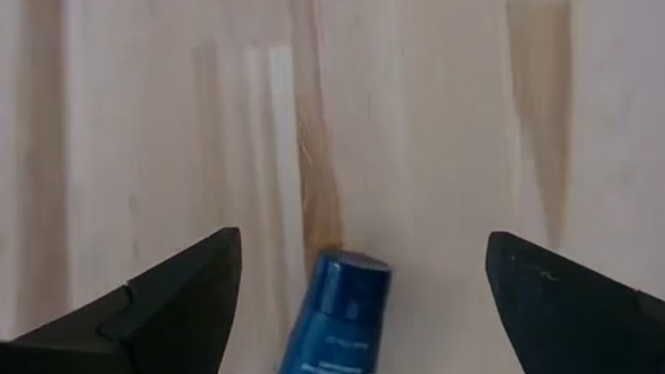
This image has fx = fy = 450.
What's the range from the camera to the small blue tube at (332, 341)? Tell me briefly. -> The range from the camera to the small blue tube at (332, 341) is 15.7 cm.
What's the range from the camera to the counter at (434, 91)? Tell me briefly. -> The range from the camera to the counter at (434, 91) is 19.1 cm.
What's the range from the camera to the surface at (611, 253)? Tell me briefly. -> The range from the camera to the surface at (611, 253) is 19.8 cm.
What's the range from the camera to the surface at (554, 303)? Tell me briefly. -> The range from the camera to the surface at (554, 303) is 8.0 cm.
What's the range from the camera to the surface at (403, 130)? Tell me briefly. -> The range from the camera to the surface at (403, 130) is 18.9 cm.
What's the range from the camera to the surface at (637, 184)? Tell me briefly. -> The range from the camera to the surface at (637, 184) is 20.2 cm.
